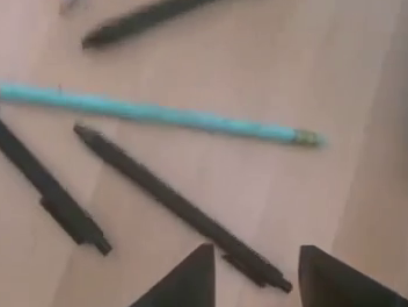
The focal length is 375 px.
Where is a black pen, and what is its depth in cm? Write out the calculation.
Location: (180, 209)
Endpoints: (80, 124), (287, 293)
Apparent span = sqrt((287 - 80)^2 + (293 - 124)^2) = 267 px
Physical span ≈ 14.4 cm
Distance from the camera = focal length * physical span / apparent span = 375 * 14.4 / 267 = 20.2 cm
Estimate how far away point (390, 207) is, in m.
0.235
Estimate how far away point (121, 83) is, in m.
0.195
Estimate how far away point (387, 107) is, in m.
0.237
